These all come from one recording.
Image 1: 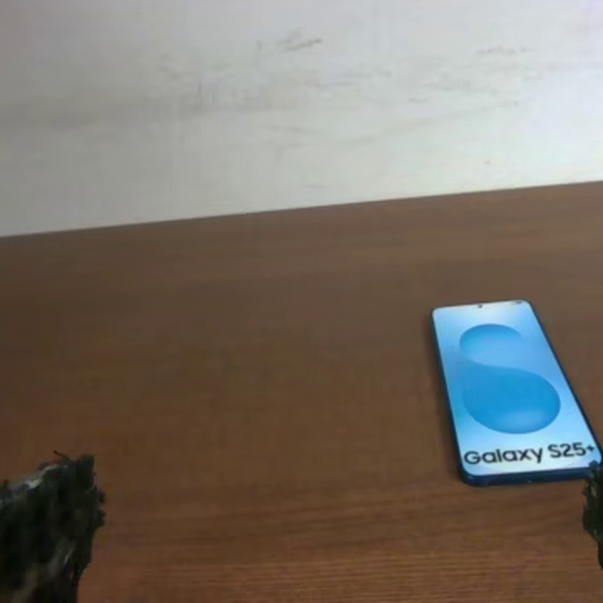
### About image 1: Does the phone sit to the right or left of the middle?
right

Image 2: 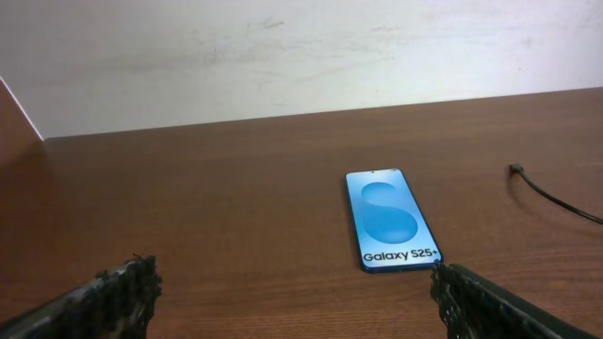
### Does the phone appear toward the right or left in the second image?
right

